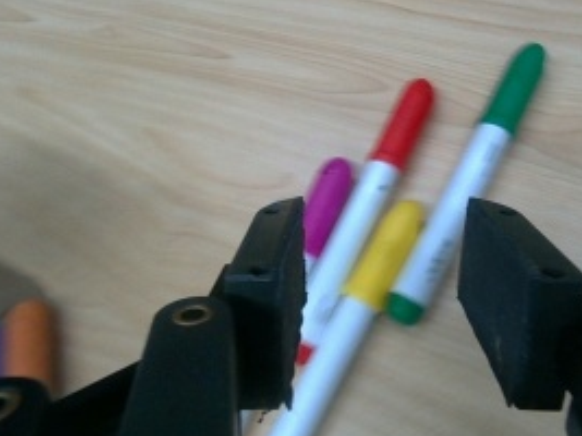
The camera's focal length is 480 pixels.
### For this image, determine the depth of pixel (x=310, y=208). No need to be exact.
~8 inches

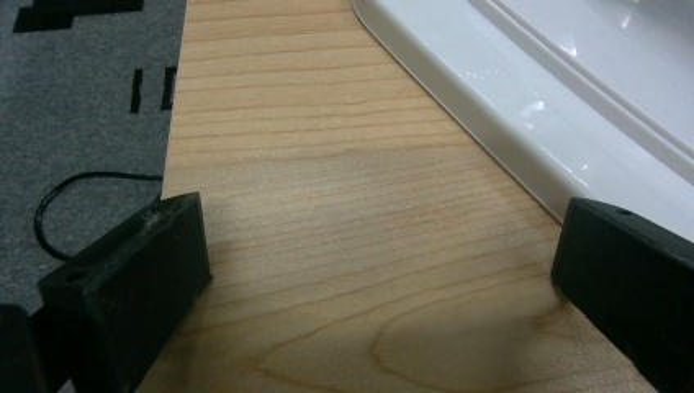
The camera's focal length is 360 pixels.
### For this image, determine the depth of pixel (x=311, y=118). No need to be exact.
~5 inches

